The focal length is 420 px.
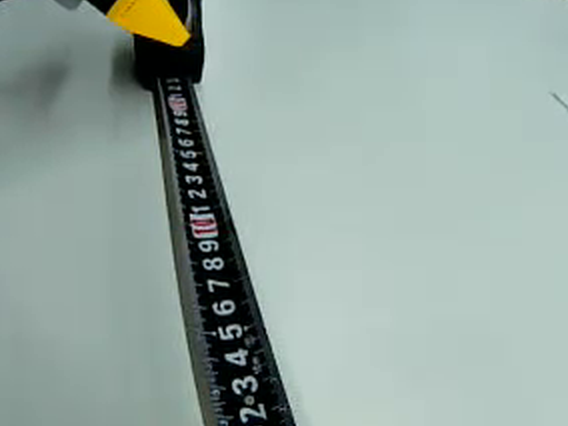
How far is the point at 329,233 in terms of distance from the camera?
0.615 ft

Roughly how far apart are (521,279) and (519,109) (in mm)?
175

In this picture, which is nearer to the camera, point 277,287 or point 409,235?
point 277,287

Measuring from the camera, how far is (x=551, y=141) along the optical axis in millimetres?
267

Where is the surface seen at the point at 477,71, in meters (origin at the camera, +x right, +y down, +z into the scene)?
(0.167, -0.125, 0.327)

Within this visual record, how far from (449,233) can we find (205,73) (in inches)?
7.46

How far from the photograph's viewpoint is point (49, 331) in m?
0.142

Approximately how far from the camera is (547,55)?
0.399m

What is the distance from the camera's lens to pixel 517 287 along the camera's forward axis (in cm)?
17.5

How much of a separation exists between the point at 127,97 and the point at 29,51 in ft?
0.505

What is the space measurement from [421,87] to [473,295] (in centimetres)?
17.7

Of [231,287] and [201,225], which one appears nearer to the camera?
[231,287]

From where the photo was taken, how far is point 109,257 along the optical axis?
6.66 inches

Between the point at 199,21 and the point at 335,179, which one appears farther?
the point at 199,21

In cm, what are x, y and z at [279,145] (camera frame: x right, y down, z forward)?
(-0.3, -3.7, 22.8)

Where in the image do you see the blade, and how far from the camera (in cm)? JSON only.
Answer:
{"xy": [217, 287], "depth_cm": 15.0}

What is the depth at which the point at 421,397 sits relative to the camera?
0.139 meters

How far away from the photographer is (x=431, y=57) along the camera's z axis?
0.332m
